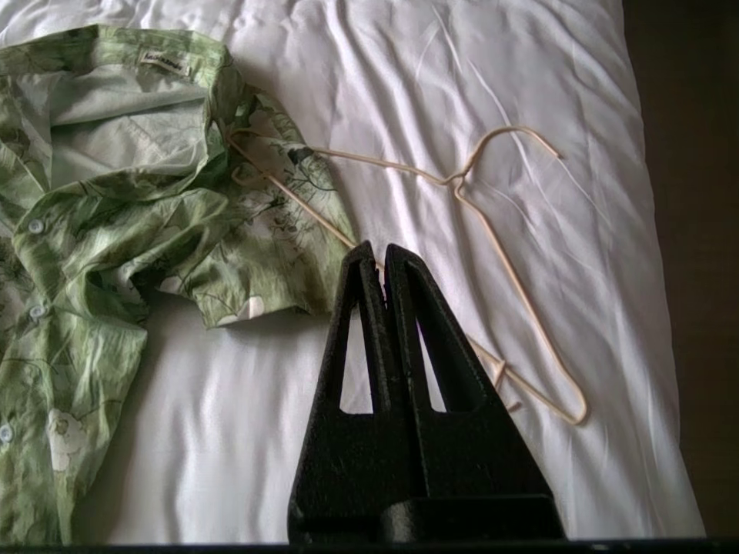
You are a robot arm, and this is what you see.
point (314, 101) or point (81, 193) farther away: Point (314, 101)
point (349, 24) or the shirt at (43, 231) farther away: Point (349, 24)
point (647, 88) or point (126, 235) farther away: Point (647, 88)
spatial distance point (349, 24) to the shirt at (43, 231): 39.4 centimetres
